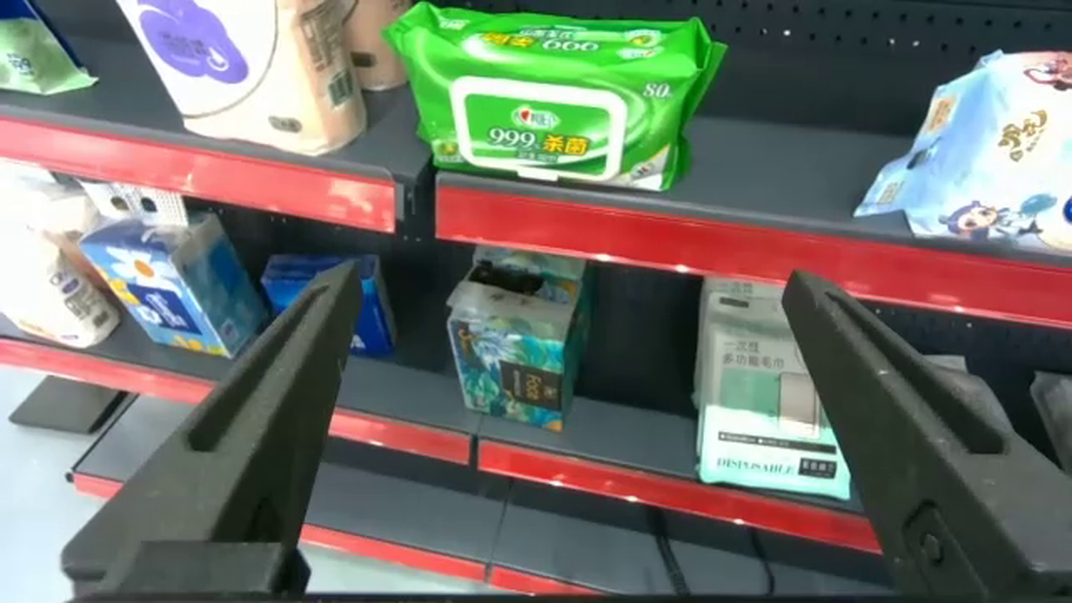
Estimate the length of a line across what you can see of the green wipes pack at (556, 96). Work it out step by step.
True size: about 18.7 cm
Opposite edges: (412, 88), (695, 105)
Size in the image = sqrt((695 - 412)^2 + (105 - 88)^2) = 284 px
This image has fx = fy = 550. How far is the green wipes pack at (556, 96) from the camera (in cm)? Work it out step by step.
Depth = focal length * true size / size in the image = 550 * 18.7 / 284 = 36.2 cm
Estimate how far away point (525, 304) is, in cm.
59.7
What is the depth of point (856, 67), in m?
0.55
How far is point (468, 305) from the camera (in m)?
0.59
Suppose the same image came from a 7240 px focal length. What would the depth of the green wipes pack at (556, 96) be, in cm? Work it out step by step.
Depth = focal length * true size / size in the image = 7240 * 18.7 / 284 = 476.7 cm
